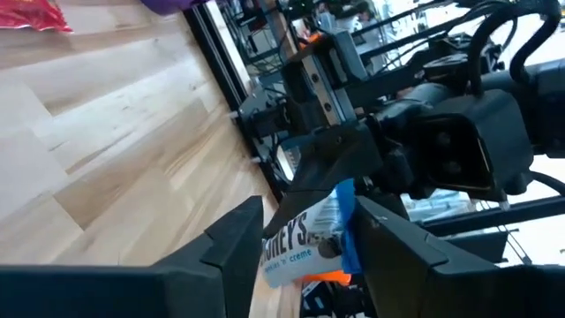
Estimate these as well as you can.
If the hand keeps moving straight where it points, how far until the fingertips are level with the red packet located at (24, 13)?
16.3 centimeters
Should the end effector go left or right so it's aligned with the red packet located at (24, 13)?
left
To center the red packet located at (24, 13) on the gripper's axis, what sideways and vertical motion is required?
left 22.4 centimeters, up 9.0 centimeters
